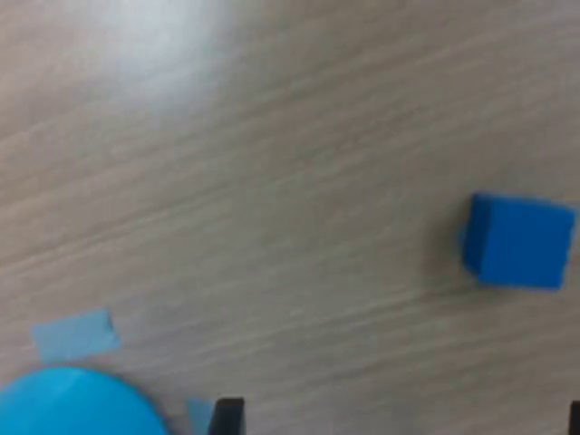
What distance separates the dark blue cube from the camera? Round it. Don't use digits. Seven inches.
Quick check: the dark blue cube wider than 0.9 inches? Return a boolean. True
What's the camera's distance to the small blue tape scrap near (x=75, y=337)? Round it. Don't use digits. Nine inches.
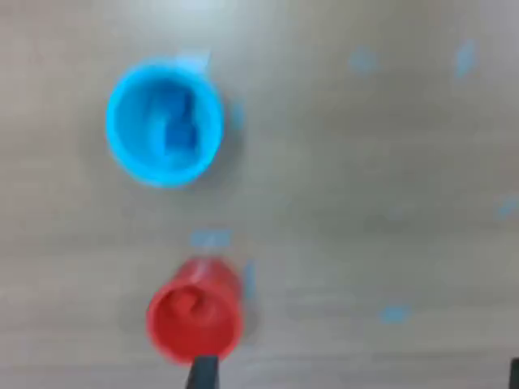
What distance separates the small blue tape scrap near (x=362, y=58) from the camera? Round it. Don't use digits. Eighteen inches.
